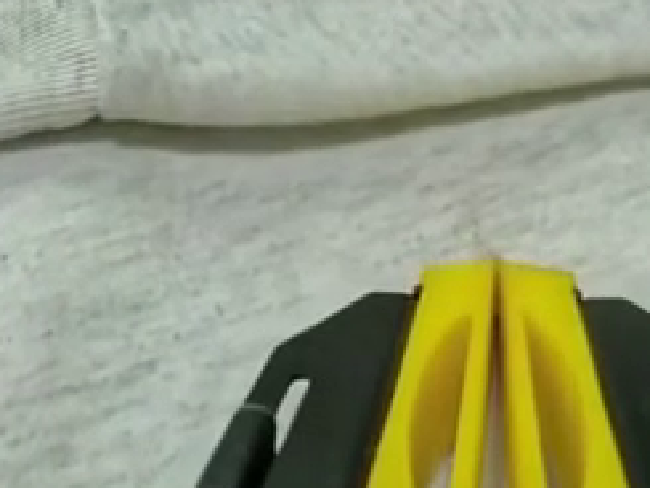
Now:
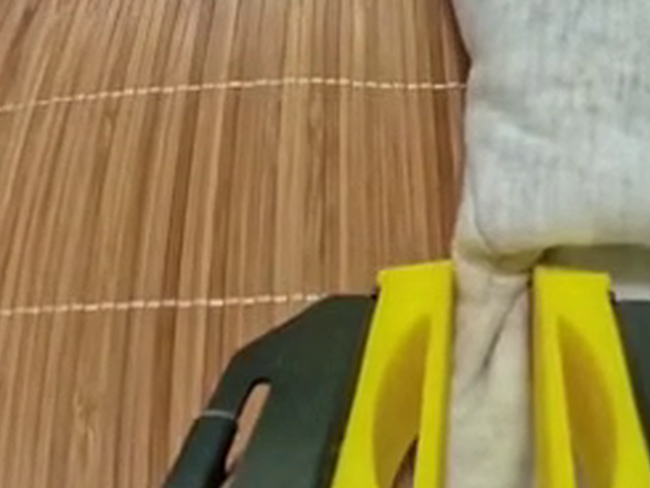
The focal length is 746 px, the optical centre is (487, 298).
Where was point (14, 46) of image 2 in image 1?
out of view
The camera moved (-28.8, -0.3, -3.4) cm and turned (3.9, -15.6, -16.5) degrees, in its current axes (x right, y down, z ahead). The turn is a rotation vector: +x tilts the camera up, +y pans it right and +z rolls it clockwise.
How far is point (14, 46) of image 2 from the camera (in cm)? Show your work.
Same point in image 1: out of view, so can't triangulate
Depth by eye ≈ 25.0 cm
